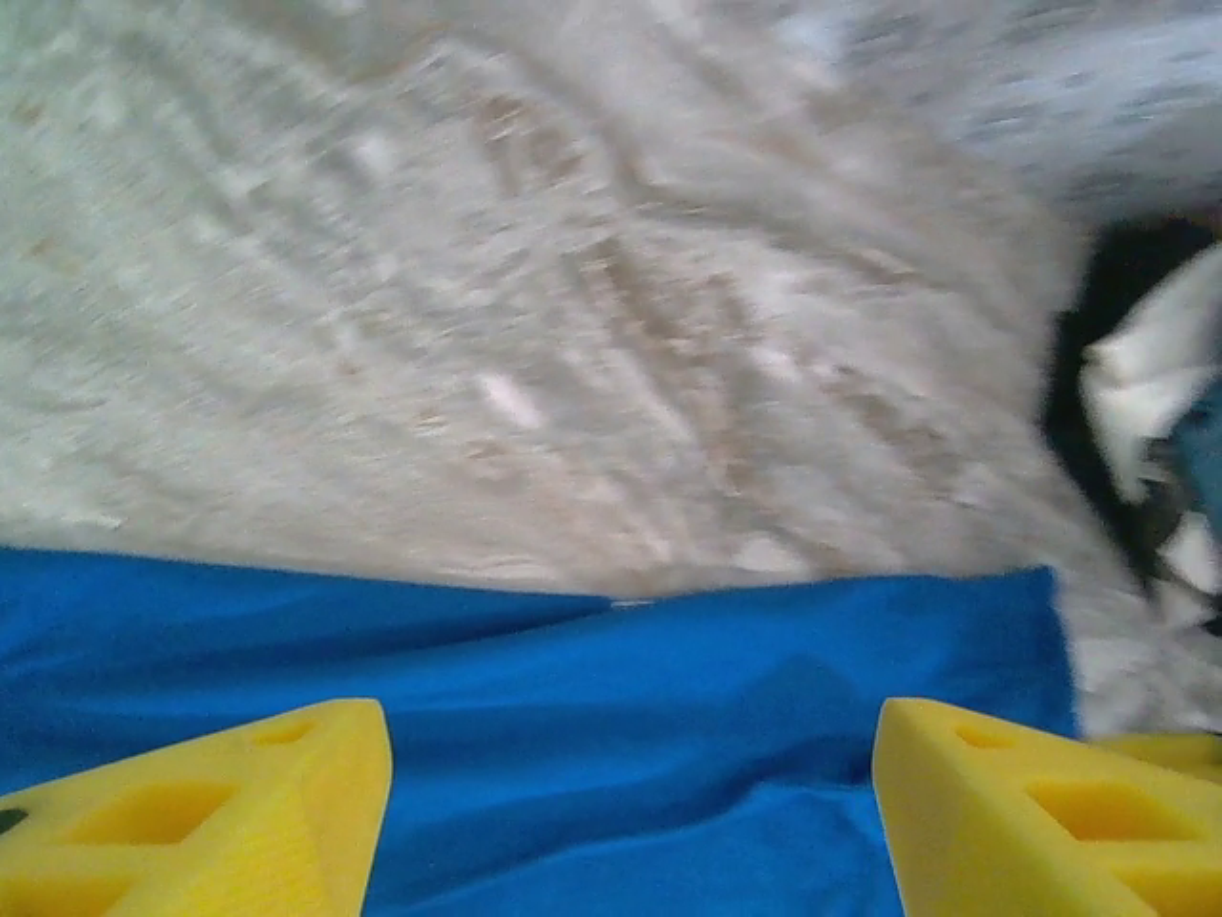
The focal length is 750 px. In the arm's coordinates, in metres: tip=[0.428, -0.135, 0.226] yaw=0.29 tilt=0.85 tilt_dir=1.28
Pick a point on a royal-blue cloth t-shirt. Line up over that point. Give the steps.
Royal-blue cloth t-shirt: at (631, 698)
Where the gripper would land: (329, 674)
Error right in the picture ~ 0.123 m
Error up in the picture ~ -0.012 m
Picture right, in the arm's axes = (cos(yaw), sin(yaw)) = (cos(0.29), sin(0.29)) = (0.958, 0.286)
Picture up, in the arm's axes = (-sin(yaw), cos(yaw)) = (-0.286, 0.958)
Move = error right * picture right + error up * picture up = 0.123 * (0.958, 0.286) + (-0.012) * (-0.286, 0.958) = (0.121, 0.024) m
Goal = tip + move = (0.428, -0.135) + (0.121, 0.024) = (0.549, -0.111) m
Distance to move = sqrt(0.121**2 + 0.024**2) = 0.123 m
Lined up to begin with (within 0.02 m)? 0.123 >= 0.02, so no
